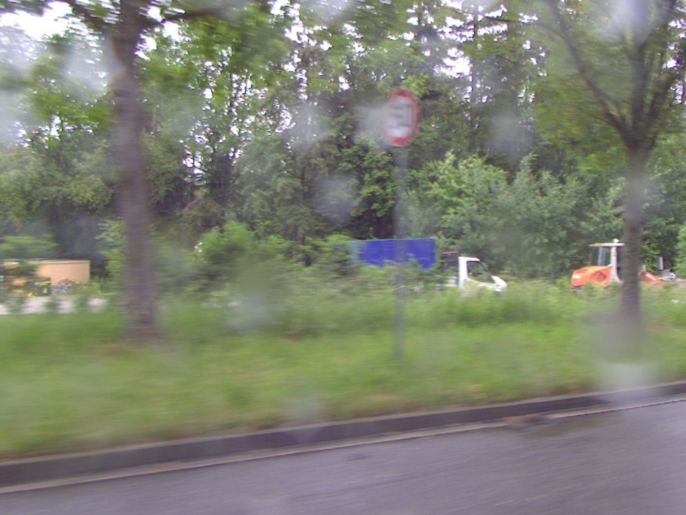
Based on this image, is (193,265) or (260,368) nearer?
(260,368)

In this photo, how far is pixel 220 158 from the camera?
2055 inches

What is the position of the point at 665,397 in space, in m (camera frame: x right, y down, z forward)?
(3.81, 1.59, 7.81)

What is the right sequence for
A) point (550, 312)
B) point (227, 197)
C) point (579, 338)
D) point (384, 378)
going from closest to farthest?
point (384, 378)
point (579, 338)
point (550, 312)
point (227, 197)

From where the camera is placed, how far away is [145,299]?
7.69 meters

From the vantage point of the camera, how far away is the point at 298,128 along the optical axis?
4313 cm

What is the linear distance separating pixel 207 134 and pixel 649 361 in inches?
1886

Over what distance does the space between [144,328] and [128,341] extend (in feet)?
0.85

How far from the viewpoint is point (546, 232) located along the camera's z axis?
111 feet

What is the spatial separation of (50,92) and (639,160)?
10.6 metres

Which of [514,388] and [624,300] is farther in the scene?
[624,300]

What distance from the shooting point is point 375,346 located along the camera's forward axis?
735cm

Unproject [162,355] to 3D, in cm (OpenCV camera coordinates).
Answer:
(-194, 101, 698)

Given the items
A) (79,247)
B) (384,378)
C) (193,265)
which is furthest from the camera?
(79,247)

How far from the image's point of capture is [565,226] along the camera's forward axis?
33.5m

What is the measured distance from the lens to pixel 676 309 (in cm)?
1325

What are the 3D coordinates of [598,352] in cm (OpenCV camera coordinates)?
(319, 114, 822)

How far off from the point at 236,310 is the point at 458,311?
14.2 ft

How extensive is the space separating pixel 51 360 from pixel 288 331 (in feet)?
11.5

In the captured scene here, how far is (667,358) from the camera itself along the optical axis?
823 cm

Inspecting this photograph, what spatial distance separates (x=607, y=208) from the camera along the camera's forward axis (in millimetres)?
31656

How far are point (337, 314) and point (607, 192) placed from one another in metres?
25.2

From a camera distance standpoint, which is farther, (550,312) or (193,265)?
(193,265)
